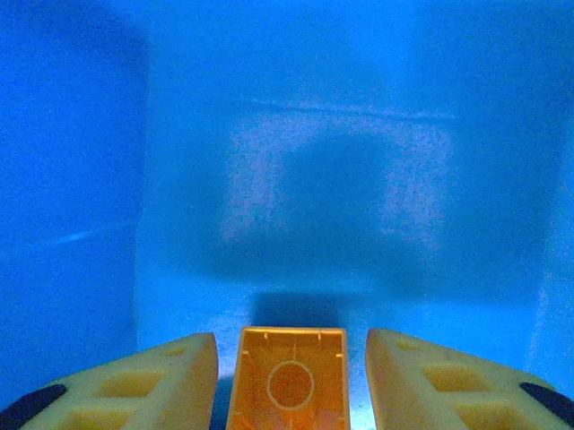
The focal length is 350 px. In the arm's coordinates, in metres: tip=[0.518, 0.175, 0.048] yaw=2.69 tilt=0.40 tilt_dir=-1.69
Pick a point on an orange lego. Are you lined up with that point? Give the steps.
Orange lego: pixel (287, 381)
Going straight down, the gripper lands at: (295, 337)
Gap right in the picture ≈ -0.001 m
Gap up in the picture ≈ -0.011 m
Picture right, in the arm's axes = (cos(yaw), sin(yaw)) = (cos(2.69), sin(2.69)) = (-0.900, 0.436)
Picture up, in the arm's axes = (-sin(yaw), cos(yaw)) = (-0.436, -0.900)
Move = gap right × picture right + gap up × picture up = -0.001 × (-0.900, 0.436) + (-0.011) × (-0.436, -0.900) = (0.006, 0.009) m
Goal = tip + move = (0.518, 0.175) + (0.006, 0.009) = (0.524, 0.184) m
Length of the move = √(0.006² + 0.009²) = 0.011 m
Lined up (within 0.02 m)? 0.011 < 0.02, so yes
